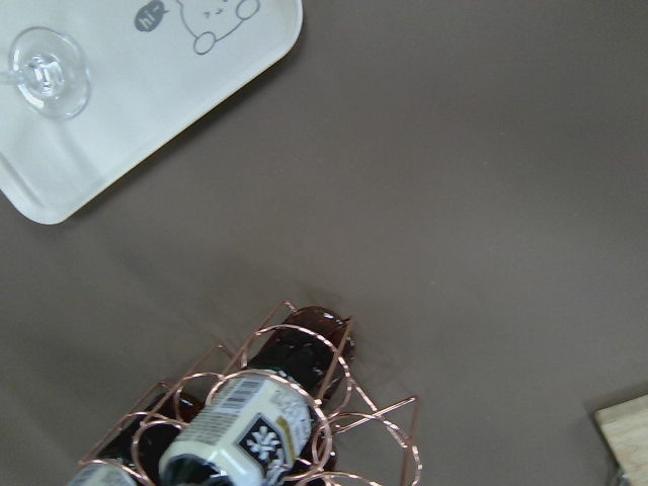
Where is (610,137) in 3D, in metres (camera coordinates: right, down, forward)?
(0.196, -0.072, 0.321)

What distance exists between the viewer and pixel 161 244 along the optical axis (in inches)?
16.11

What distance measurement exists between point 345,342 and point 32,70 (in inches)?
12.97

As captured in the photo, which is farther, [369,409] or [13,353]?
[13,353]

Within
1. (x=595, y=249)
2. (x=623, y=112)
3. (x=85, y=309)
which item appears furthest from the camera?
(x=85, y=309)

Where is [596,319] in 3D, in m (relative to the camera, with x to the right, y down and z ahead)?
(0.215, 0.062, 0.370)

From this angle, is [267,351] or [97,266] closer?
[267,351]

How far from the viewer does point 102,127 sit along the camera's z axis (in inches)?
14.79

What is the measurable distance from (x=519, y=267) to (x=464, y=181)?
83mm

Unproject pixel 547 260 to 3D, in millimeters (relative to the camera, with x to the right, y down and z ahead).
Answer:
(170, 15, 359)

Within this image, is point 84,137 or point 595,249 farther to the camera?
point 84,137

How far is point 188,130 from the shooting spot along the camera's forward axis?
0.37m

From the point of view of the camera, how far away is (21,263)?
44.1 centimetres

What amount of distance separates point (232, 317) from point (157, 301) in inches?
2.84

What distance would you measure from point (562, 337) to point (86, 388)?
0.46m

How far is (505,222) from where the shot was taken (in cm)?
35.4

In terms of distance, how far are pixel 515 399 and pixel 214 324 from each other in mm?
276

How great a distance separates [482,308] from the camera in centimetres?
38.2

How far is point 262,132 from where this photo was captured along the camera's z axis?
1.177 ft

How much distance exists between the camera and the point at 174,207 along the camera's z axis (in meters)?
0.39

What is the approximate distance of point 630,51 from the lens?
301 millimetres

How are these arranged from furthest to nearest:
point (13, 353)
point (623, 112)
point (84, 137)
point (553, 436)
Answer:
point (13, 353), point (553, 436), point (84, 137), point (623, 112)

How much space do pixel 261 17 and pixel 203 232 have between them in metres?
0.17
